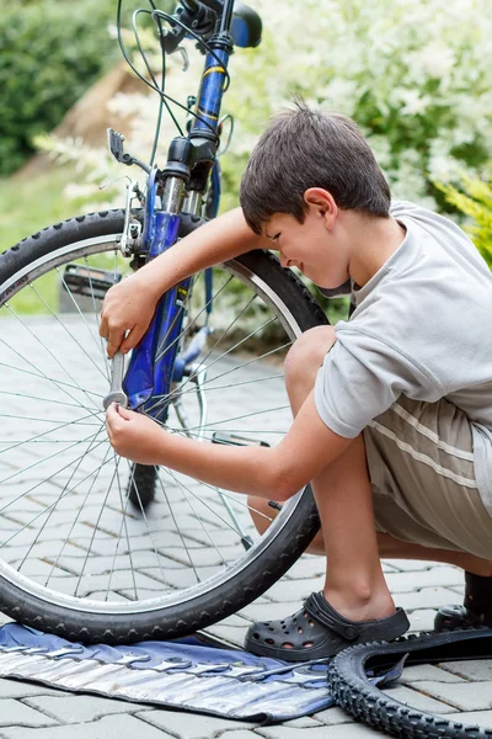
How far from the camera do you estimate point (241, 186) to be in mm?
2275

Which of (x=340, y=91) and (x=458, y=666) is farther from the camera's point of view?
(x=340, y=91)

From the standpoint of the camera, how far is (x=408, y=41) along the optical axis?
562cm

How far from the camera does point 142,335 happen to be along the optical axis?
96.8 inches

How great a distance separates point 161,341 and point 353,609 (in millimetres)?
684

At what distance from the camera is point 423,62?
5.48m

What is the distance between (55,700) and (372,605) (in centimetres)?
66

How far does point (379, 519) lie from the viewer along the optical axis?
2.46 meters

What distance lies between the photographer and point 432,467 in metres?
2.26

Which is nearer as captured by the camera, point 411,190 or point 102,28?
point 411,190

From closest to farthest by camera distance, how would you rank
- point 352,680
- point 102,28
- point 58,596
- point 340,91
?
point 352,680, point 58,596, point 340,91, point 102,28

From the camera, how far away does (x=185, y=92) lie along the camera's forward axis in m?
5.84

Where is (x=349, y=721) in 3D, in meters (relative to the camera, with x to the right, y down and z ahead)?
(0.18, 0.62, 2.08)

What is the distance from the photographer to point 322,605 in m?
2.38

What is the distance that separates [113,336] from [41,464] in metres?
1.50

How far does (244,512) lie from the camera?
351cm

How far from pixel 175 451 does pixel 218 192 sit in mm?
1231

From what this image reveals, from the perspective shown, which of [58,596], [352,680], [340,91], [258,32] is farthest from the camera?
[340,91]

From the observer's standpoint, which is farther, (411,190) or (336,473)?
(411,190)

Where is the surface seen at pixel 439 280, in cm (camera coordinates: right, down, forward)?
(35, -16, 214)

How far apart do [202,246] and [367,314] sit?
49cm

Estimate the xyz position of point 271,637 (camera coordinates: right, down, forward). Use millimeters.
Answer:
(51, 539, 2393)

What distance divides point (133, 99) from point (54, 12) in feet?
31.1
